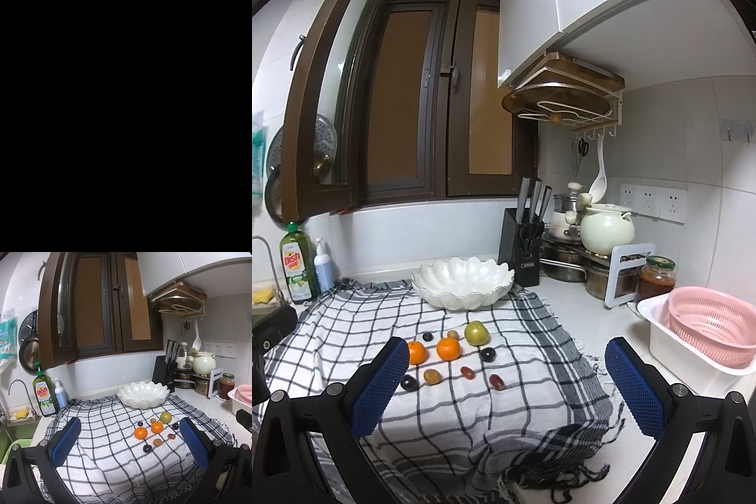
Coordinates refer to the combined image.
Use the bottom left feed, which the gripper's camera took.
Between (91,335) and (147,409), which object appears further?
(91,335)

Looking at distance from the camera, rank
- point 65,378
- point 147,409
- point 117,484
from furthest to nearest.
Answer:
point 65,378, point 147,409, point 117,484

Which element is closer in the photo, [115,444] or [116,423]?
[115,444]

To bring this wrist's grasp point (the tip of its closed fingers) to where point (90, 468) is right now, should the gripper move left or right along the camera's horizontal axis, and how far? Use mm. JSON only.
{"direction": "left", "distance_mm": 107}

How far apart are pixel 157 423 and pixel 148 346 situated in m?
0.64

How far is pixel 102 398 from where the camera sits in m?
0.72

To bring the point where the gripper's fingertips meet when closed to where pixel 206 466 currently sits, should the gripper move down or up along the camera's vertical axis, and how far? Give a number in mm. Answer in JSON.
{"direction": "down", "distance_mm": 17}

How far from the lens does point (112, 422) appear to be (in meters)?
0.48

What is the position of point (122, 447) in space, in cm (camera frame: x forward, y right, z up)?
(33.4, -1.2, -22.3)

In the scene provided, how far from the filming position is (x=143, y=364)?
0.82m

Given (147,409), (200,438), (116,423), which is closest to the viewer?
(200,438)

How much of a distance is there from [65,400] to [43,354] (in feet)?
1.11

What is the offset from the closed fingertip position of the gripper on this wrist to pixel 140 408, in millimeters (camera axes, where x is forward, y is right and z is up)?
(432, 64, -105)

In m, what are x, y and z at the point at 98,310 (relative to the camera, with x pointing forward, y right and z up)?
(0.764, -0.208, 0.502)

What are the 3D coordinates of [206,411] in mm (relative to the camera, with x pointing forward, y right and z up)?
(460, 383, -157)

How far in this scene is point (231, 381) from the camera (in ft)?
1.58

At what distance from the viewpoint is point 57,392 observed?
575mm

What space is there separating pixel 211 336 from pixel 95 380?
2.768ft

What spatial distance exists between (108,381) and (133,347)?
30.0 centimetres

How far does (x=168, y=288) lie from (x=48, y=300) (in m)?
0.59

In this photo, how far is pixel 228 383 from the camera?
19.09 inches

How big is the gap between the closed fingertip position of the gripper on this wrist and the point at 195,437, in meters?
0.07

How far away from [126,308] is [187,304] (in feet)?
1.37

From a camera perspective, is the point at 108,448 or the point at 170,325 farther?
the point at 170,325

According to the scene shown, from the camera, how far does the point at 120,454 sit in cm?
31.1

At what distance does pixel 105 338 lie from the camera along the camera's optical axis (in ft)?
2.73

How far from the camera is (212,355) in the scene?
1.797 ft
